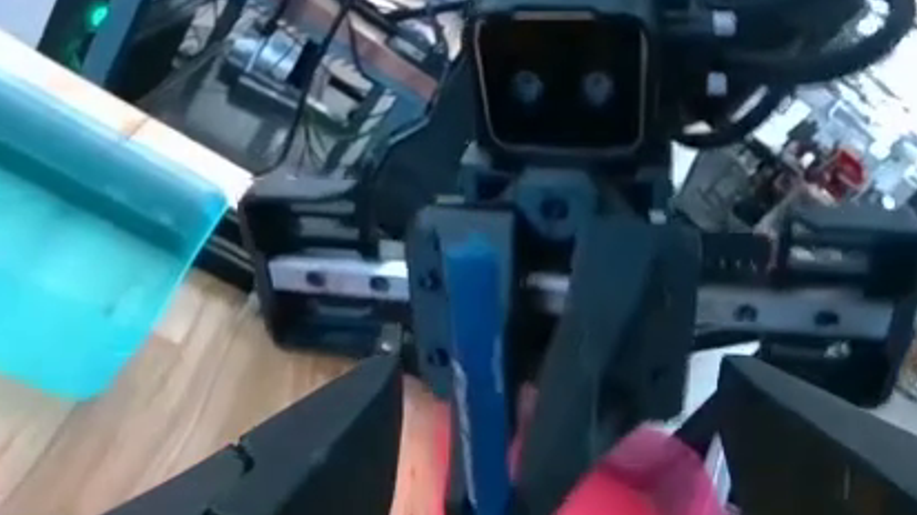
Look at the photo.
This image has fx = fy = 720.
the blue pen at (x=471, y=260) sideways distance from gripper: Left 16 mm.
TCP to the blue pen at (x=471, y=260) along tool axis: 14 mm.
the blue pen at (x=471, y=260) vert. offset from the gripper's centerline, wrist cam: Up 16 mm.
